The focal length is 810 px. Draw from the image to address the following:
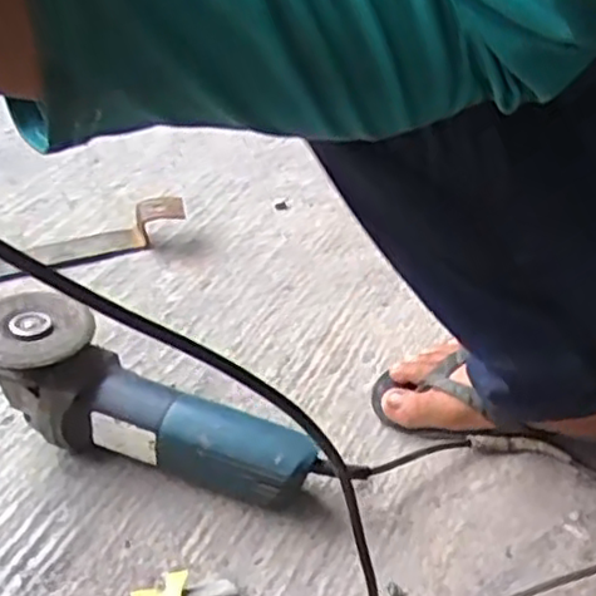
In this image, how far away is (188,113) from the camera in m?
0.29

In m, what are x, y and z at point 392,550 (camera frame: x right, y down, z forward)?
(0.069, 0.185, 0.592)

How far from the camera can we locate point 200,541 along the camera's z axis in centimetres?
59.2

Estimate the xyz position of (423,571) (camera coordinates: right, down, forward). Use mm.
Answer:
(90, 196, 578)

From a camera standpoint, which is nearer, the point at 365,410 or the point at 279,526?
the point at 279,526

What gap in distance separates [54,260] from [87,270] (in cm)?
5.1

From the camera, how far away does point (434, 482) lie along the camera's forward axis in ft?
2.09

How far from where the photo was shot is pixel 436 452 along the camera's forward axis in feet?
2.12

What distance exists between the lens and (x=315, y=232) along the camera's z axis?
0.90 metres

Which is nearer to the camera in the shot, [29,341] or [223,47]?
[223,47]

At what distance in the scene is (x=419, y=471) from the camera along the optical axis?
640 millimetres

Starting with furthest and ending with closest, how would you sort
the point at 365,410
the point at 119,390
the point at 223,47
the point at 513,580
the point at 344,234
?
the point at 344,234 → the point at 365,410 → the point at 119,390 → the point at 513,580 → the point at 223,47

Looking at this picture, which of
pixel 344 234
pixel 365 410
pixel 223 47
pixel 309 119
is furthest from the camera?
pixel 344 234

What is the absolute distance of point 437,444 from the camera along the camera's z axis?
2.143 feet

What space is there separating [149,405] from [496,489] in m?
0.28

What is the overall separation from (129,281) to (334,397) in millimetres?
262

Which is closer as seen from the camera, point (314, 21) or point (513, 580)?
point (314, 21)

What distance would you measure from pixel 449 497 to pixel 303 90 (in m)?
0.42

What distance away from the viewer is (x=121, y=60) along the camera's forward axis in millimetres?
264

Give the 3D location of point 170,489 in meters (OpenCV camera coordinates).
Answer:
(-0.097, 0.146, 0.624)

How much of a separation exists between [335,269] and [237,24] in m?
0.59

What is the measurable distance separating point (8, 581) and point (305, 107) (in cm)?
43.0

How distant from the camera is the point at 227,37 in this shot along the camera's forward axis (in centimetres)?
27.1
